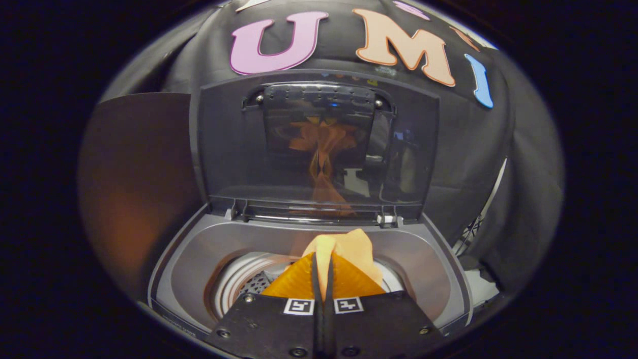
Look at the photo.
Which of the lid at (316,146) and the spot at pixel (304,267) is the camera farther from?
lid at (316,146)
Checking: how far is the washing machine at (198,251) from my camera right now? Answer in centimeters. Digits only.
15.8
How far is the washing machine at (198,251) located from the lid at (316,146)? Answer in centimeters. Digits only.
22.4
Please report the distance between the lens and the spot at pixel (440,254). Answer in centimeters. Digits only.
14.4
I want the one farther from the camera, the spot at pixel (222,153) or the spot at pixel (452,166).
spot at pixel (452,166)
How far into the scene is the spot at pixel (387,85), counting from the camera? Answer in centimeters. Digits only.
16.7
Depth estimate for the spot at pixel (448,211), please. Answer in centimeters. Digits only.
49.7
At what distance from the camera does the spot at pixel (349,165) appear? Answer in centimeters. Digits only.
21.0
